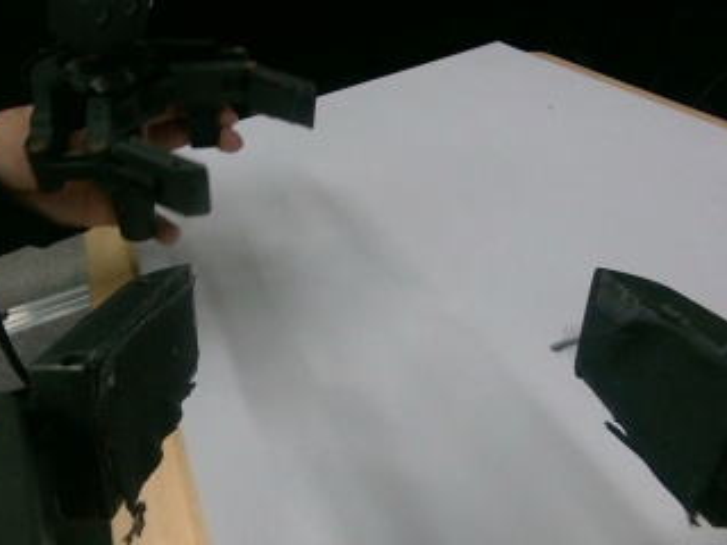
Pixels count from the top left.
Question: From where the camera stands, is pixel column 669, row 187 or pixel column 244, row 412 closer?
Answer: pixel column 244, row 412

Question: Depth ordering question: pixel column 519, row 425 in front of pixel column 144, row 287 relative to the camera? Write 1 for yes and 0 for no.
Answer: 0

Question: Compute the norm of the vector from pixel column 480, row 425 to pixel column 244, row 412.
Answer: about 12.9 cm

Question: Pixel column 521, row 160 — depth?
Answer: about 43.9 cm

